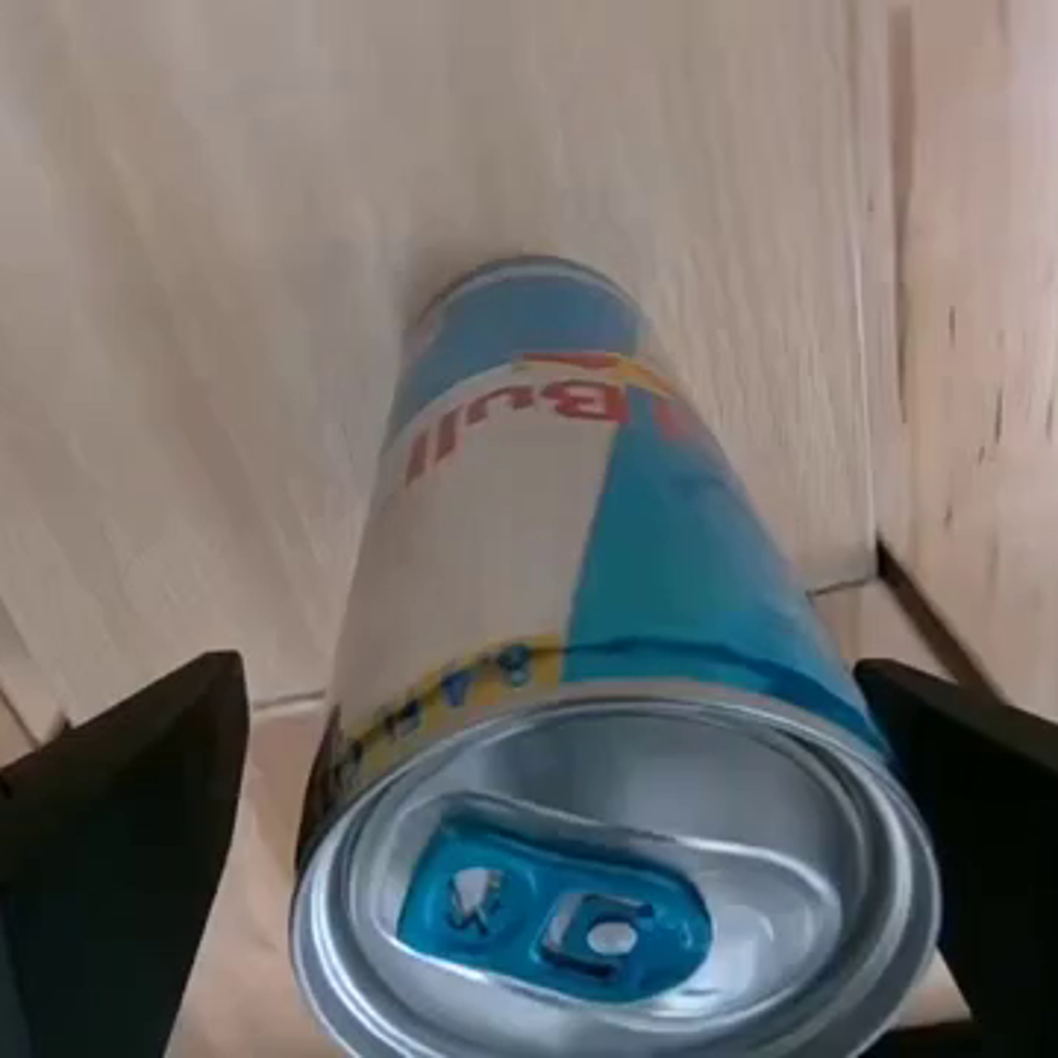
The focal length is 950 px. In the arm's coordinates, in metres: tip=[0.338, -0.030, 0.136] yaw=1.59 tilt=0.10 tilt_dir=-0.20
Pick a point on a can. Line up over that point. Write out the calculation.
Can: at (618, 856)
Spot straight below the gripper: (573, 691)
Offset right in the picture ~ 0.002 m
Offset up in the picture ~ 0.002 m
Picture right, in the arm's axes = (cos(yaw), sin(yaw)) = (cos(1.59), sin(1.59)) = (-0.019, 1.000)
Picture up, in the arm's axes = (-sin(yaw), cos(yaw)) = (-1.000, -0.019)
Move = offset right * picture right + offset up * picture up = 0.002 * (-0.019, 1.000) + 0.002 * (-1.000, -0.019) = (-0.002, 0.002) m
New position = tip + move = (0.338, -0.030) + (-0.002, 0.002) = (0.336, -0.028) m
Distance to move = sqrt((-0.002)**2 + 0.002**2) = 0.003 m
Lined up to begin with (within 0.02 m)? 0.003 < 0.02, so yes
